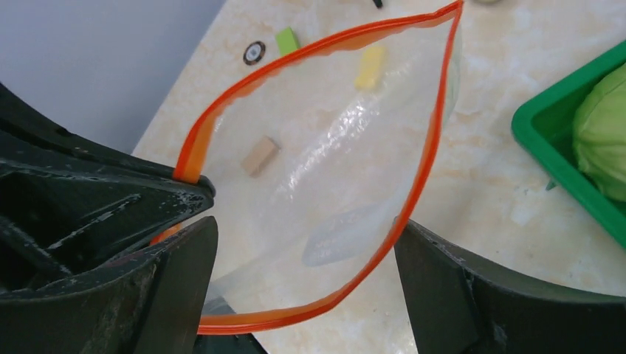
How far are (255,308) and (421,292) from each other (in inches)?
10.94

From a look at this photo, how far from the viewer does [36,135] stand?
0.489ft

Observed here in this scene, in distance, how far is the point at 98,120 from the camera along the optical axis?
559 millimetres

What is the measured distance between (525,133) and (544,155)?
1.9 cm

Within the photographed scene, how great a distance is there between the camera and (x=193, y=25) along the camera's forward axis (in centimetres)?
58.7

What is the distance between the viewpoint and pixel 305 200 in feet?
1.168

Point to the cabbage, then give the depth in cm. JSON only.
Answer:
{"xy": [601, 140], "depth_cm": 18.7}

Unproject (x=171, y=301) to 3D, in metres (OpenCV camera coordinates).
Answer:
(-0.044, 0.038, 0.098)

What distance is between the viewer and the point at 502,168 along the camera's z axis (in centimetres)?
27.1

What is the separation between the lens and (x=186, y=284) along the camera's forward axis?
0.361 feet

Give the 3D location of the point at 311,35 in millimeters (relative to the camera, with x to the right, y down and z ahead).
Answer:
(-3, -192, 425)

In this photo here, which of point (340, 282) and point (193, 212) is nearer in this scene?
point (193, 212)

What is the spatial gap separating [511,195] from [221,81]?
0.416 meters

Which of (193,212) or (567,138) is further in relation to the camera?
(567,138)

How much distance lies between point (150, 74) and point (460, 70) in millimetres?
524

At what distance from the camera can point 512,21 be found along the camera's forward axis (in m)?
0.301

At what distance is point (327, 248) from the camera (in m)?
0.328

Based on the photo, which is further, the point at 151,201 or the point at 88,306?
the point at 151,201
